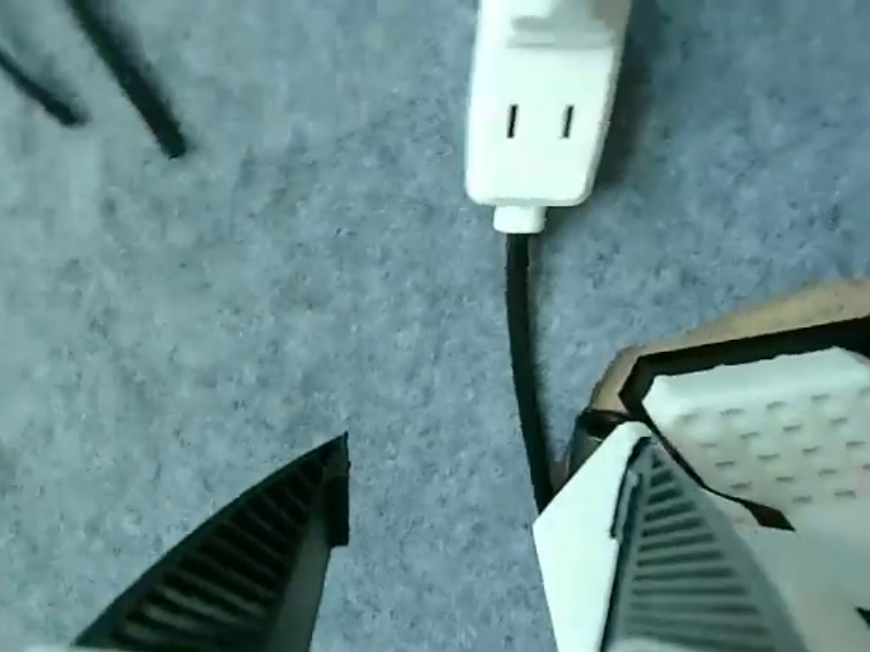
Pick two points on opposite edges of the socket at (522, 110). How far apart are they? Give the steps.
Actual size: about 2.9 cm
Opposite edges: (467, 103), (608, 122)
Size in the image = sqrt((608 - 467)^2 + (122 - 103)^2) = 142 px
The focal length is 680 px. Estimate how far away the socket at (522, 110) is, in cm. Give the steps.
Depth = focal length * actual size / size in the image = 680 * 2.9 / 142 = 13.9 cm
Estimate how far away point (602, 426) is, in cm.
18.7
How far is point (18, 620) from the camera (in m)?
0.241
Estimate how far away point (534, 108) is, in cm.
13.8
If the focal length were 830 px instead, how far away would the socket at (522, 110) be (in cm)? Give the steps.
Depth = focal length * actual size / size in the image = 830 * 2.9 / 142 = 17.0 cm
